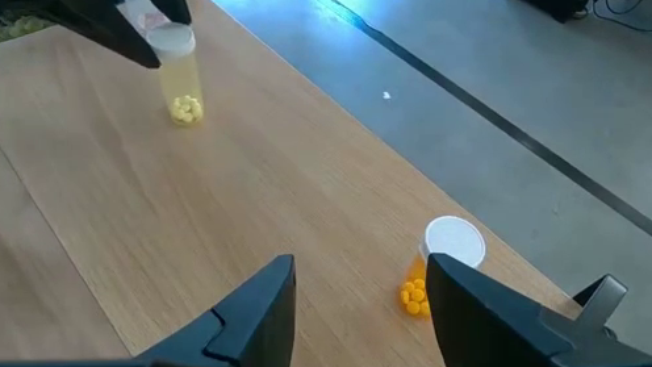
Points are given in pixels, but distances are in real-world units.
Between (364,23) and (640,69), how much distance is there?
1364 mm

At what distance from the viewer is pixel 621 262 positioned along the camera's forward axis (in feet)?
4.54

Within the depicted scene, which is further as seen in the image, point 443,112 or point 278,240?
point 443,112

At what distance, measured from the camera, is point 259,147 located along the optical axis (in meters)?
0.28

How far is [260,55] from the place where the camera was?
13.12 inches

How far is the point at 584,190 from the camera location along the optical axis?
155.8 cm

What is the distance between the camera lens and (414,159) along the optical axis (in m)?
1.55

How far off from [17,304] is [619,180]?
1.87 metres

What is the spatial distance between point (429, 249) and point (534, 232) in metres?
1.41

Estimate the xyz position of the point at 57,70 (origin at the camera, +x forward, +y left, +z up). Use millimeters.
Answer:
(304, 190, 80)

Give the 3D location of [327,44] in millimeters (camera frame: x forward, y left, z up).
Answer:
(1907, -10, 615)

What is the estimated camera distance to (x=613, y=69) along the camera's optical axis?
6.689 feet

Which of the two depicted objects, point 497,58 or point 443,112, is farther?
point 497,58

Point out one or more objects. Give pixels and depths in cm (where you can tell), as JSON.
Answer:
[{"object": "orange bottle", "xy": [416, 295]}, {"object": "yellow bottle", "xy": [178, 71], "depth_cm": 26.1}]

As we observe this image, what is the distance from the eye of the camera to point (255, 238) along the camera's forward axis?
239 mm

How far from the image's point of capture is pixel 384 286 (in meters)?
0.23

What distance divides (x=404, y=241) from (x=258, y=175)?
0.10 metres
